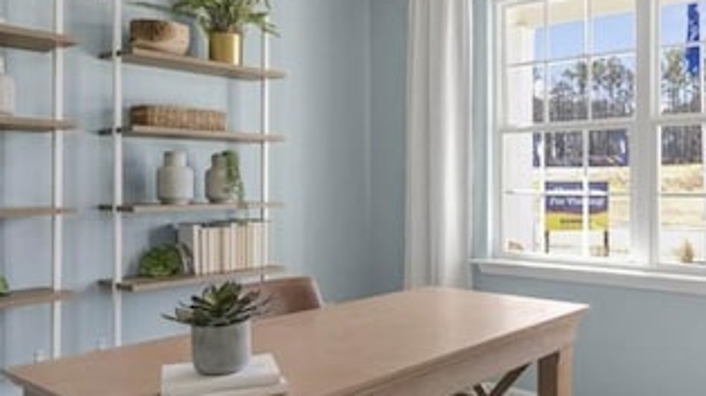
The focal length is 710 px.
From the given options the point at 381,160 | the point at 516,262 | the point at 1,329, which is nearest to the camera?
the point at 1,329

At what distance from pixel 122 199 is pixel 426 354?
7.08ft

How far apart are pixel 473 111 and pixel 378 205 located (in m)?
0.92

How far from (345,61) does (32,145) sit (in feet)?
6.20

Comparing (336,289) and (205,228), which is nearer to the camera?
(205,228)

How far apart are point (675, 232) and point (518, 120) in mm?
1146

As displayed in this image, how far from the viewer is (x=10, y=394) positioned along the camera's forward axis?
3163mm

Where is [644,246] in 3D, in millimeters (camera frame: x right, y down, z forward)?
(1445, 234, 3319)

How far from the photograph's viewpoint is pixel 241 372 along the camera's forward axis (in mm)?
1480

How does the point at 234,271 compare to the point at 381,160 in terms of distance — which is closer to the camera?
the point at 234,271

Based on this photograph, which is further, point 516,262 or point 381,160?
point 381,160

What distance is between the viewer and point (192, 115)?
3.54 meters

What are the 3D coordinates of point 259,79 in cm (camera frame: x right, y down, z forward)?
(-46, -61, 395)

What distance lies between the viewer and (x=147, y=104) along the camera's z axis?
357 cm

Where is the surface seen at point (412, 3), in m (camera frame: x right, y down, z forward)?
(0.37, -1.12, 4.25)

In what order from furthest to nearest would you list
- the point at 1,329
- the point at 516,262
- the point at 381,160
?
the point at 381,160
the point at 516,262
the point at 1,329

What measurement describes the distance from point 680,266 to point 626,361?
55 centimetres

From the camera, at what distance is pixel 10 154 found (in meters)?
3.19

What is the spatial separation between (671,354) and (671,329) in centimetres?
12

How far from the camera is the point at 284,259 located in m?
4.14

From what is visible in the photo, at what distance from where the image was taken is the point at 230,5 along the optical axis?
366cm

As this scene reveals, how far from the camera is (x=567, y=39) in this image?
3.76 metres

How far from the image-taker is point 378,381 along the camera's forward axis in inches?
61.7
